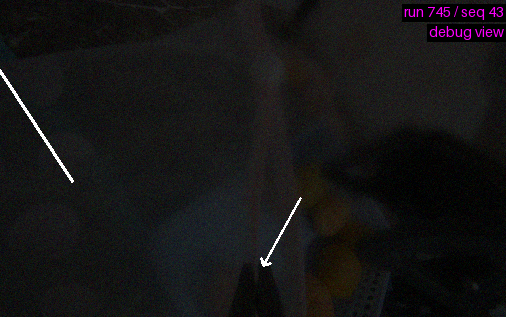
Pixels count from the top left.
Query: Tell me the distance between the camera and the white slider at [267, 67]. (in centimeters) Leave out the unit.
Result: 9.9
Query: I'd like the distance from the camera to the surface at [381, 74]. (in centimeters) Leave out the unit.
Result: 61.3
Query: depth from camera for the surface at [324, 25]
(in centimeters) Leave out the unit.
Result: 70.2
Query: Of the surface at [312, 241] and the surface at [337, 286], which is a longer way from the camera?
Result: surface at [312, 241]
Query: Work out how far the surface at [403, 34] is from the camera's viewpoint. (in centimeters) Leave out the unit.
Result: 55.7
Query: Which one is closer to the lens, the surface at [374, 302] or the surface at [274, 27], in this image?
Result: surface at [374, 302]
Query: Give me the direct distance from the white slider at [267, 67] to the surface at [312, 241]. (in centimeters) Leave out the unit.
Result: 32.5
